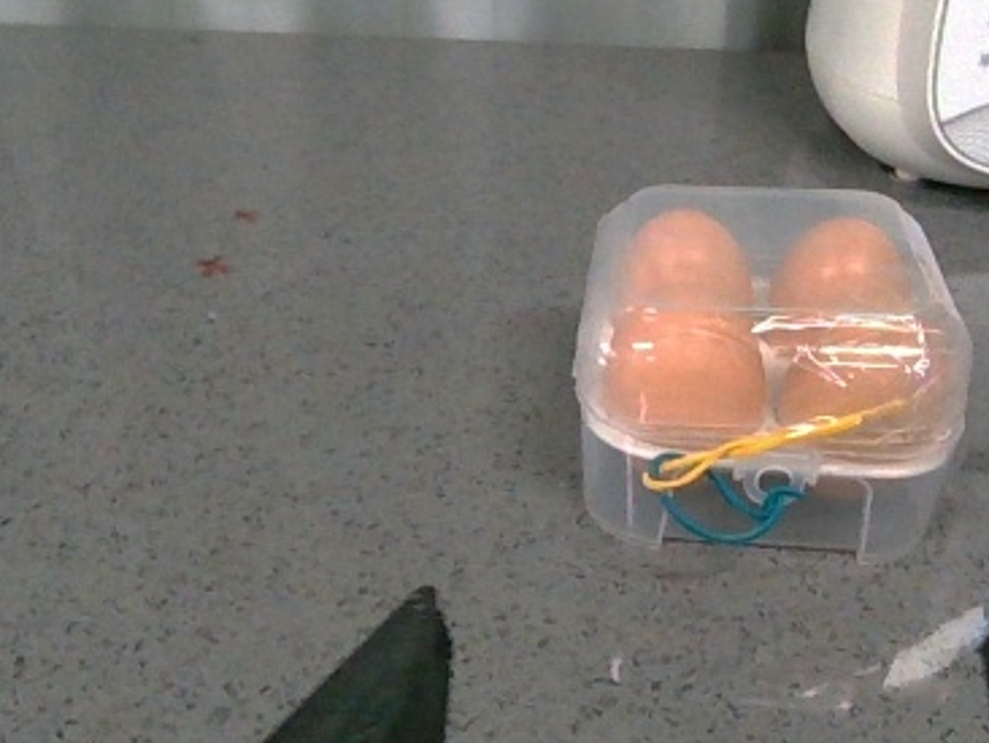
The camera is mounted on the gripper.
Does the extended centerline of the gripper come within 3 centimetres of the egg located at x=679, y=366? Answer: No
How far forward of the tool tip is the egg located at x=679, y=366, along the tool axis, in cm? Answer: 15.2
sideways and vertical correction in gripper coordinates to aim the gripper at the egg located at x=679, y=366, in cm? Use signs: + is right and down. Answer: (0.6, 5.4)
